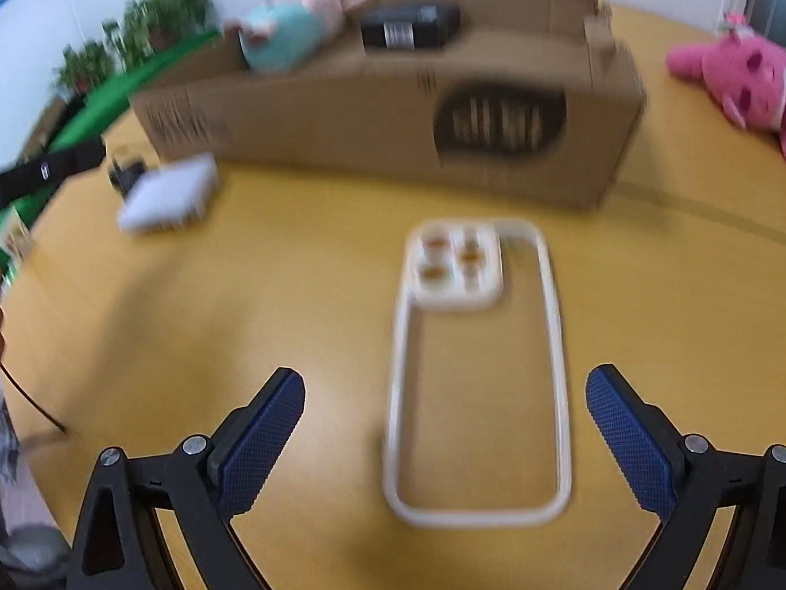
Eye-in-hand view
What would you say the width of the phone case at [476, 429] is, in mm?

79

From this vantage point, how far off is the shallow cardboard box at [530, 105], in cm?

15.4

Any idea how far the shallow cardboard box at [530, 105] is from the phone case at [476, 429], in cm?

15.0

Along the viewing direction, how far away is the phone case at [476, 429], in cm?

14.1

